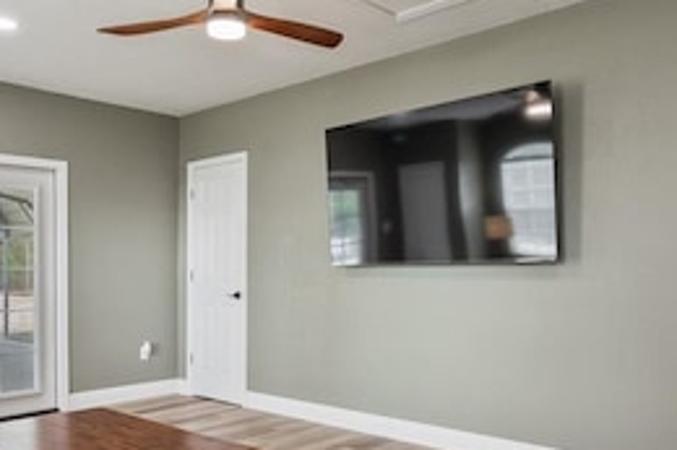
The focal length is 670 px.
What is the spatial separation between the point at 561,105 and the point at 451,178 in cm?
73

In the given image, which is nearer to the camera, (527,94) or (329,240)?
(527,94)

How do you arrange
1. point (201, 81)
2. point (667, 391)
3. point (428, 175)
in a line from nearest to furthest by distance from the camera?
point (667, 391) < point (428, 175) < point (201, 81)

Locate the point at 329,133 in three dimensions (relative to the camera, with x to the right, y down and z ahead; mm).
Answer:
(-62, -616, 4757)

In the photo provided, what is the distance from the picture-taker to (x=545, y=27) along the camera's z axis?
3803 millimetres

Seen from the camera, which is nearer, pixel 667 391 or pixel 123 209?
pixel 667 391

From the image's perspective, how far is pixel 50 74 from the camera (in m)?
4.93

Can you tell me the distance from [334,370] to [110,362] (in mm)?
2045

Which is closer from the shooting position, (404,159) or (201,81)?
(404,159)

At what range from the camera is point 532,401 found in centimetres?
370

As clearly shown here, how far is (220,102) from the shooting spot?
574 cm

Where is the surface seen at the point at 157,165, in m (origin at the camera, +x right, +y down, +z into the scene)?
(-1.61, -0.50, 6.04)

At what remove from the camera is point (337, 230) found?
185 inches

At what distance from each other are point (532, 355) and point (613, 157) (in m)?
1.16

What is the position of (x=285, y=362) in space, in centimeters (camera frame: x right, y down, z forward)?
(-41, 109, 514)

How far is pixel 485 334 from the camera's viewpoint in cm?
396

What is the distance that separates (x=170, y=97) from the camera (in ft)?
18.3

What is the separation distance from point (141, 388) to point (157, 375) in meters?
0.21

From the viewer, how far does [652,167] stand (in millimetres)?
3360

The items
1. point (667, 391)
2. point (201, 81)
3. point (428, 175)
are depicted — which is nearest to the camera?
point (667, 391)

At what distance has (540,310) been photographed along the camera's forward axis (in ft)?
12.2

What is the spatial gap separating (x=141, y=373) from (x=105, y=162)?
6.01ft

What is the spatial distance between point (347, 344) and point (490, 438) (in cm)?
127
